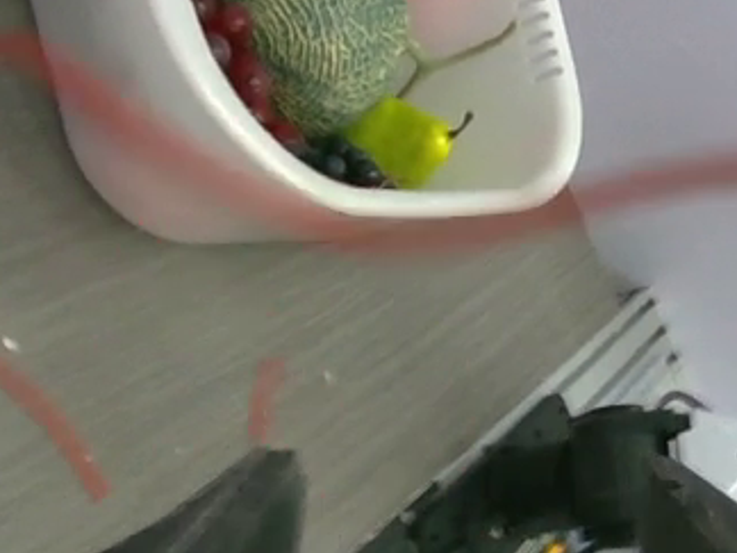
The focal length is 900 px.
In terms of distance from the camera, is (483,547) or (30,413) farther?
(483,547)

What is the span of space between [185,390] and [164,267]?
0.216 feet

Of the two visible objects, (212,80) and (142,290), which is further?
(142,290)

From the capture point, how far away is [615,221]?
828mm

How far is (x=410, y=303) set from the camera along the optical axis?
0.613 meters

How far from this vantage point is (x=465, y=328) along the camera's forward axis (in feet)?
2.114

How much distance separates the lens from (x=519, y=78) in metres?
0.550

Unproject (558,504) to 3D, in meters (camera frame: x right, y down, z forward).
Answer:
(0.123, 0.148, 0.561)

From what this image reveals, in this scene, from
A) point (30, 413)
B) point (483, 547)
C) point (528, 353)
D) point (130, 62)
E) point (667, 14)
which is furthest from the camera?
point (667, 14)

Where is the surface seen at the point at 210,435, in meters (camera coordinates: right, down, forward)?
(-0.082, 0.085, 0.481)

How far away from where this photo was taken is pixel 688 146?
0.760 metres

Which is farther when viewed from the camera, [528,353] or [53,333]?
[528,353]

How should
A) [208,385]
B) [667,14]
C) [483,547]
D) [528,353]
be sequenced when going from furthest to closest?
1. [667,14]
2. [528,353]
3. [483,547]
4. [208,385]

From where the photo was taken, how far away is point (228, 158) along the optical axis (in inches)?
14.59

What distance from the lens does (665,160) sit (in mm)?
778

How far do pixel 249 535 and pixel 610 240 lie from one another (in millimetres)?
770

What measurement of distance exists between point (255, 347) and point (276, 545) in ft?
1.286

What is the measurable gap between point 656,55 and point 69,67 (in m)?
0.500

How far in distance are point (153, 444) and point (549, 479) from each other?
0.831 feet

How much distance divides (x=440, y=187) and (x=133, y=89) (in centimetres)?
19.5

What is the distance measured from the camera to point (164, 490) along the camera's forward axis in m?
0.454

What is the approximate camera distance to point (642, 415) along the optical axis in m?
0.529

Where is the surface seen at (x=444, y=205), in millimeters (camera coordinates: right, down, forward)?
(38, -34, 438)
